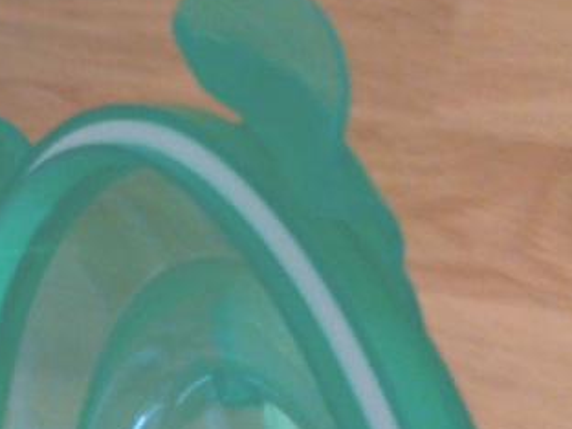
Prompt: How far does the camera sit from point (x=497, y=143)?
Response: about 34.5 centimeters

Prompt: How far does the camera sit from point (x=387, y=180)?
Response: about 35.0 centimeters

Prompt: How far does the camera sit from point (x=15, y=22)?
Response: about 36.8 centimeters

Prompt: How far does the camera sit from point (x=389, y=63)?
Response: about 34.8 centimeters

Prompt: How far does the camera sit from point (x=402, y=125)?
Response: about 34.8 centimeters

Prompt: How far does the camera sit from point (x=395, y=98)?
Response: about 34.8 centimeters

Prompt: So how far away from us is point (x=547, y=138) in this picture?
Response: about 34.2 centimeters

